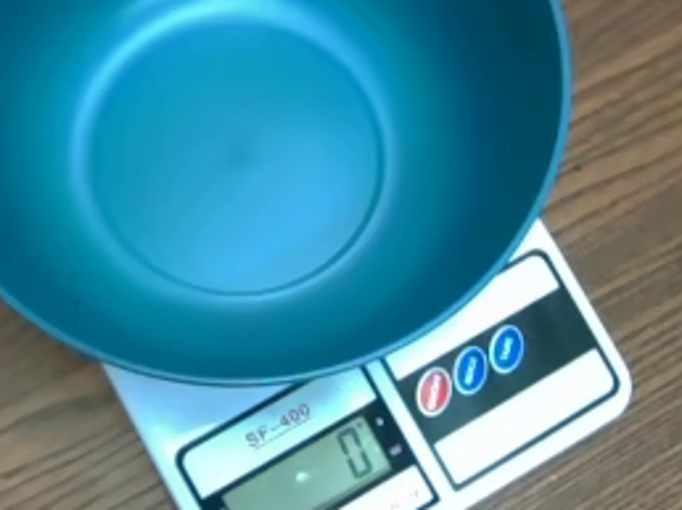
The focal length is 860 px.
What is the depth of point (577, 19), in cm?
33.6
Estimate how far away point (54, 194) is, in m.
0.27
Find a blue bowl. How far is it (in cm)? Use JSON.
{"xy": [241, 77], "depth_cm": 29.0}
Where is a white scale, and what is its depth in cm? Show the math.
Pixel: (323, 466)
Opposite edges: (176, 504), (583, 291)
Size in pixels = √((583 - 176)² + (504 - 291)²) = 459 px
True size ≈ 15.3 cm
Depth = focal length · true size / size in pixels = 860 · 15.3 / 459 = 28.7 cm
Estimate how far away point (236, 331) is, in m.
0.27
